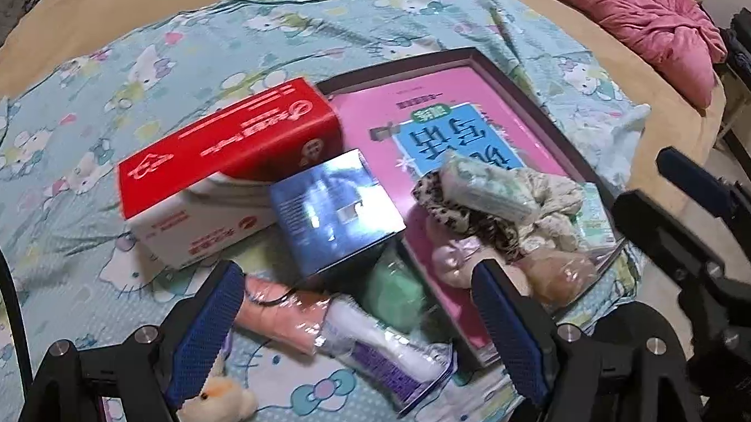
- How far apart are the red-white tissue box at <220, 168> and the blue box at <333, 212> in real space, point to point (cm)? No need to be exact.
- 8 cm or so.
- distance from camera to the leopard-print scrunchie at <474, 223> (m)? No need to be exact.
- It's 0.24 m away.
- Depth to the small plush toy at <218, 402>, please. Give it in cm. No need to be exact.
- It's 17 cm away.
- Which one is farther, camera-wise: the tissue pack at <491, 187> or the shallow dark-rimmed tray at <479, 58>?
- The shallow dark-rimmed tray is further away.
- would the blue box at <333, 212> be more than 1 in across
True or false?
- True
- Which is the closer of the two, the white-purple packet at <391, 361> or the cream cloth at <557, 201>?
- Should be the white-purple packet.
